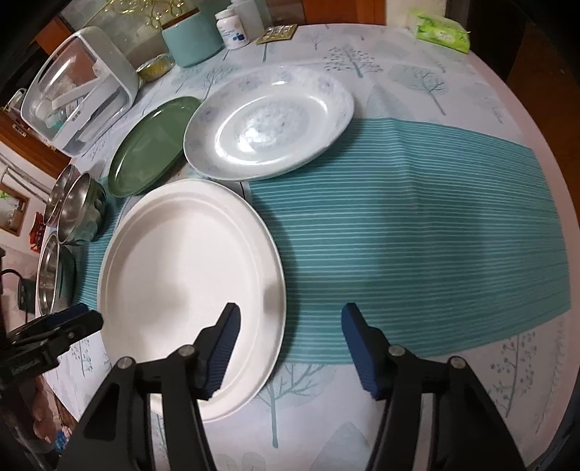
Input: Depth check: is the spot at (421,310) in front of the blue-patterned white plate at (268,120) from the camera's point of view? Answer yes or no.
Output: Yes
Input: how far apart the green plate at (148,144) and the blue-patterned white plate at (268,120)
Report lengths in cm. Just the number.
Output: 18.6
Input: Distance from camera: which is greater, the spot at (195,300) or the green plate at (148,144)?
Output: green plate at (148,144)
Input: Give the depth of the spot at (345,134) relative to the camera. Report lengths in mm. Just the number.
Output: 194
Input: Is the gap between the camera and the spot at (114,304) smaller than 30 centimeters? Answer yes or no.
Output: Yes
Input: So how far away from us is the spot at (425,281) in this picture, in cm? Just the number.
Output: 14.8
